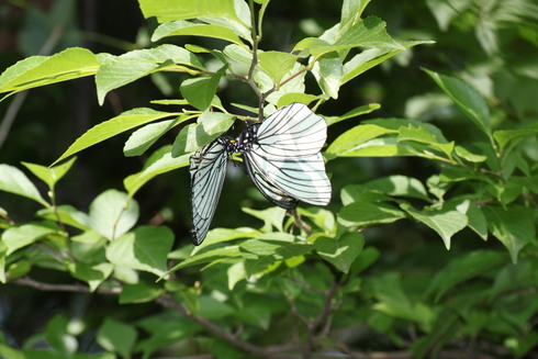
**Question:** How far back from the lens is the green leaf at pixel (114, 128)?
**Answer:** Relative to the camera, the green leaf at pixel (114, 128) sits at a depth of 494 millimeters.

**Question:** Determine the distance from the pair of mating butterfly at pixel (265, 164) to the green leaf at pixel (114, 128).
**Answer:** The 3D distance between the pair of mating butterfly at pixel (265, 164) and the green leaf at pixel (114, 128) comes to 74 millimeters.

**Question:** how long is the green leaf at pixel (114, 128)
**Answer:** From one end to the other, the green leaf at pixel (114, 128) is roughly 64 millimeters.

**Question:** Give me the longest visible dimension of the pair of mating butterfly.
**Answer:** From one end to the other, the pair of mating butterfly is roughly 70 millimeters.

